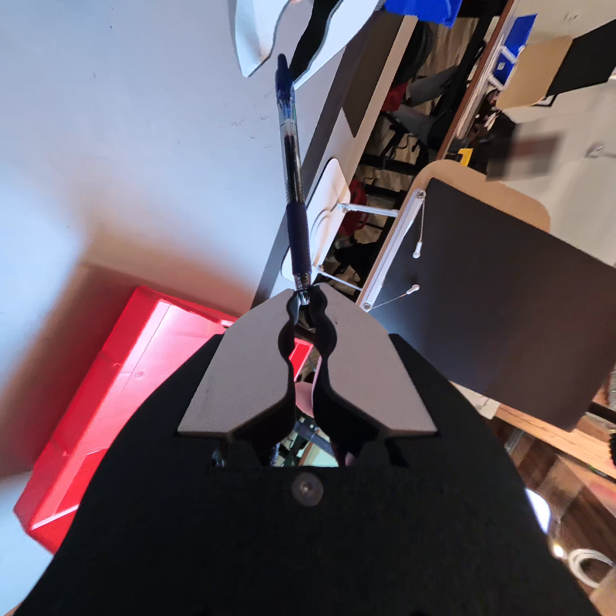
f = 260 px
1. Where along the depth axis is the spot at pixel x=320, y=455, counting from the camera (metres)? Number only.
4.880
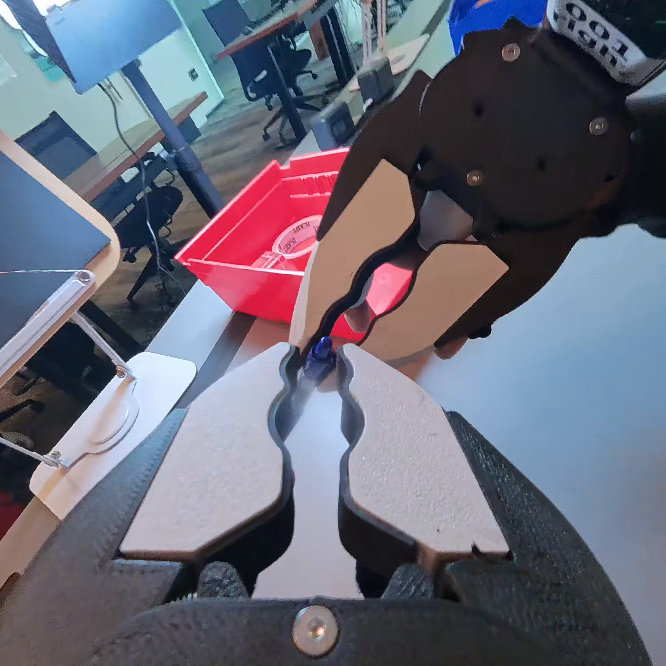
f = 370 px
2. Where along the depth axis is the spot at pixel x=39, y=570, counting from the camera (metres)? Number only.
0.054
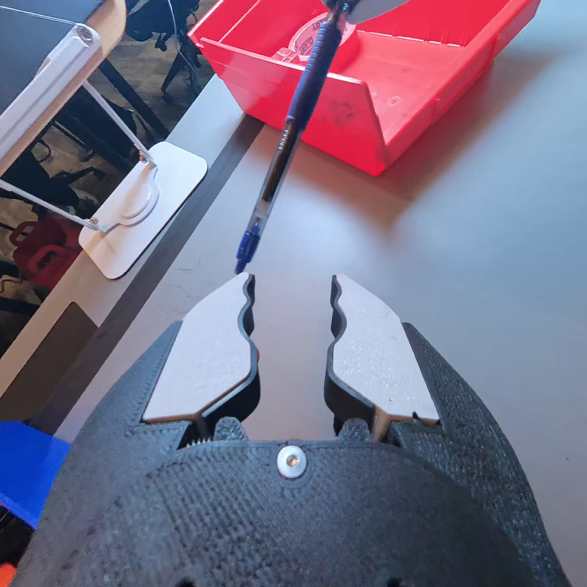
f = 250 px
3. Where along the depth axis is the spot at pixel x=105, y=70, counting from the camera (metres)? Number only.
1.344
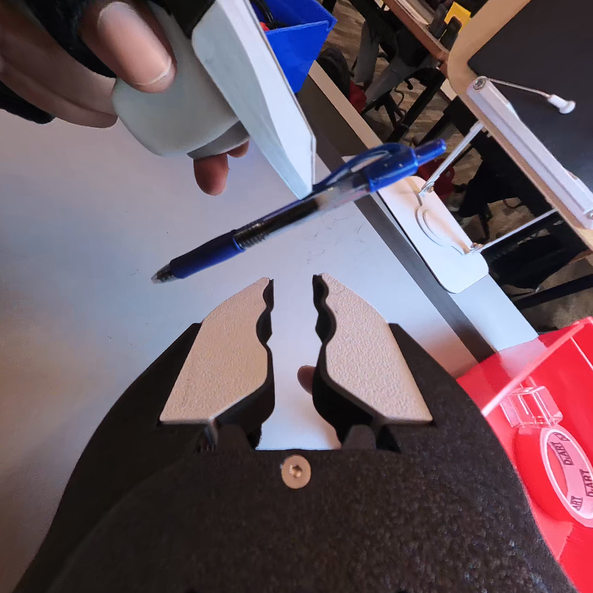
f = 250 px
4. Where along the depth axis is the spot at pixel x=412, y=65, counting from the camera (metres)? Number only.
1.336
